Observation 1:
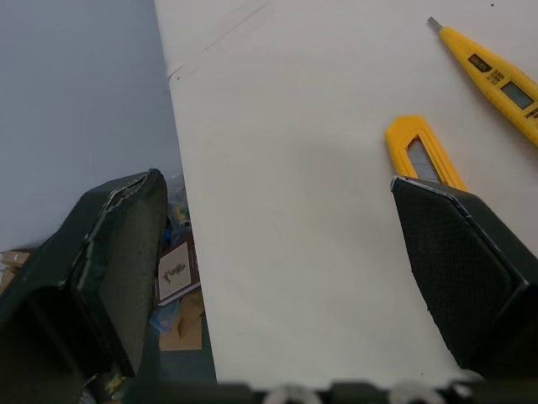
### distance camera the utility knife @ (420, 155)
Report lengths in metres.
0.200 metres

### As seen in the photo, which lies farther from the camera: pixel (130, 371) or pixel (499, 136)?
pixel (499, 136)

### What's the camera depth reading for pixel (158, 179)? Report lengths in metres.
0.095 metres

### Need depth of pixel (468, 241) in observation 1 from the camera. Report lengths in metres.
0.066 metres

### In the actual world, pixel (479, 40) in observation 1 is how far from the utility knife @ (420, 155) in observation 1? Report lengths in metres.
0.086 metres

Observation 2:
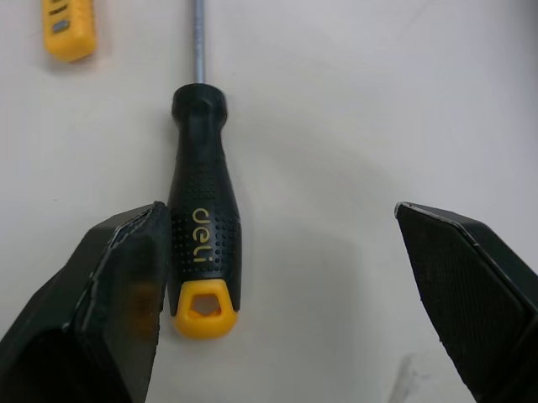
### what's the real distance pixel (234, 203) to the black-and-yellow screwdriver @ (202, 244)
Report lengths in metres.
0.019 metres

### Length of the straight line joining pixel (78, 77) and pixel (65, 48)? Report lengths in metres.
0.012 metres

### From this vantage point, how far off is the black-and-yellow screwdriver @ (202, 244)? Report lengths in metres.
0.106 metres

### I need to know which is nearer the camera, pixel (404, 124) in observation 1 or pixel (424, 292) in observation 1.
pixel (424, 292) in observation 1

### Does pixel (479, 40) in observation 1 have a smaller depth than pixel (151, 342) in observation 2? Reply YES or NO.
NO

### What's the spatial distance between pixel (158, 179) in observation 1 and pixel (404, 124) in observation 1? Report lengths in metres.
0.171 metres

